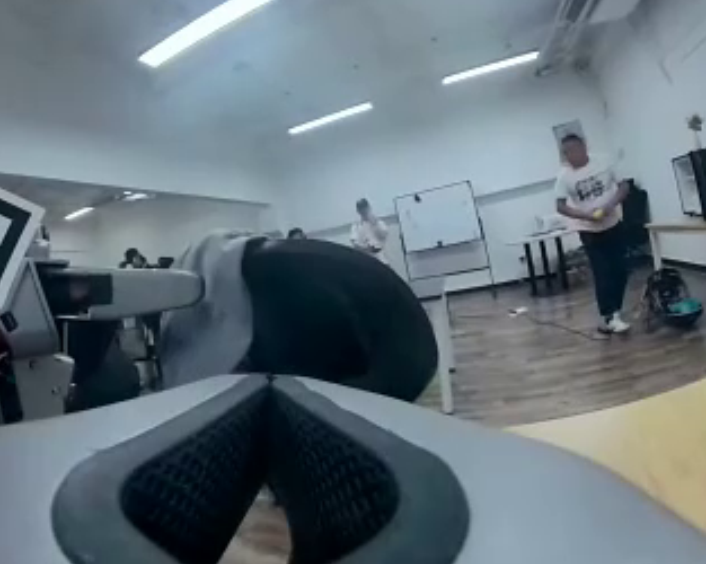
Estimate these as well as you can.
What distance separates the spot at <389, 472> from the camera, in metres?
0.07
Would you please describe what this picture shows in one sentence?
The picture shows a gripper's view of a bright room with a wood-look floor, where a large dark and grey item sits just beyond the gripper, a person in a white T-shirt and dark trousers stands on the right, and a whiteboard on a stand and another person in light clothing are in the background.
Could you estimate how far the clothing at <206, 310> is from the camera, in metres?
0.27
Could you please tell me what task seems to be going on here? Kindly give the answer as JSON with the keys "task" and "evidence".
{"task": "unclear, possibly handling a dark and grey item that may be fabric", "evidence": "a large dark and grey rounded item is just beyond the gripper, but no clear action can be seen"}
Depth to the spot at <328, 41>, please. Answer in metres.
3.42
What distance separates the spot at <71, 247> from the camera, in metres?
4.11
